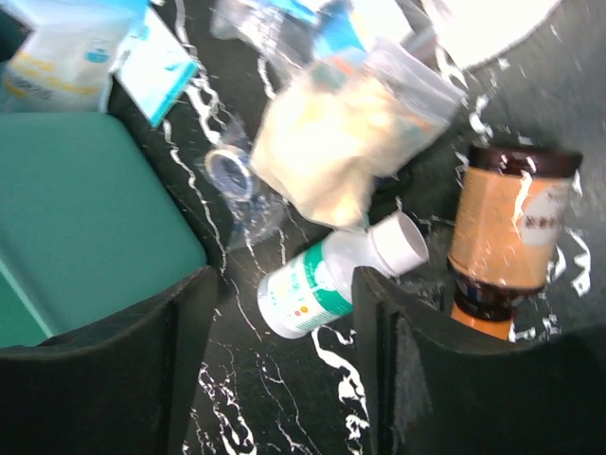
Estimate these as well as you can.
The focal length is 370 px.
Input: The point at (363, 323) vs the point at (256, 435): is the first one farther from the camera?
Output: nope
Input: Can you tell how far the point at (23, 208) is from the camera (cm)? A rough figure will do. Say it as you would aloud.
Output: nineteen centimetres
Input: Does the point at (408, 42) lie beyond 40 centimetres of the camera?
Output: nope
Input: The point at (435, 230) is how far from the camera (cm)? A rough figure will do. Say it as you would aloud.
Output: twenty-one centimetres
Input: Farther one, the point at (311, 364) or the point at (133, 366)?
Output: the point at (311, 364)
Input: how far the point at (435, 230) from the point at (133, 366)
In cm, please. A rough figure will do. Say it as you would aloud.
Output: eighteen centimetres
